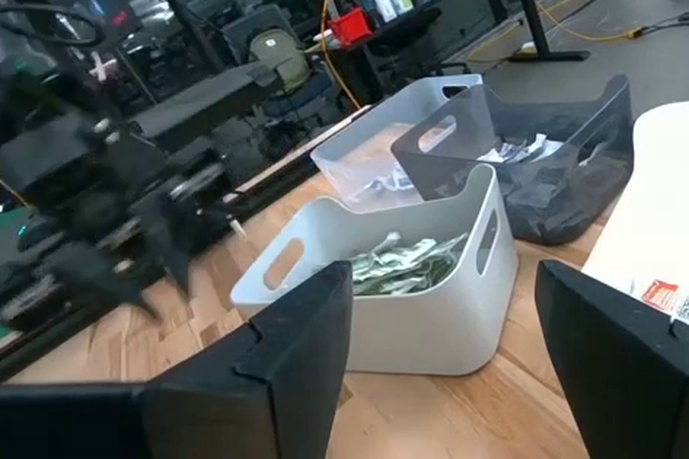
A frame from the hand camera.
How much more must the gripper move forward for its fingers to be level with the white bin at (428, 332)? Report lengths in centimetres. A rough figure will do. 15
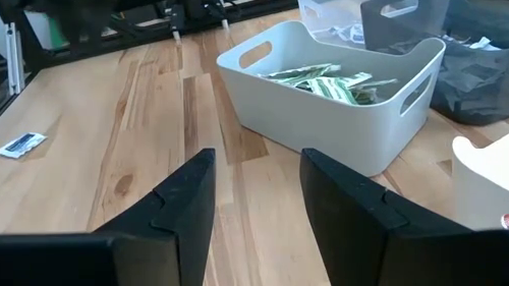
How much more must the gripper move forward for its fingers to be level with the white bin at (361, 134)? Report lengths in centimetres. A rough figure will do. 14
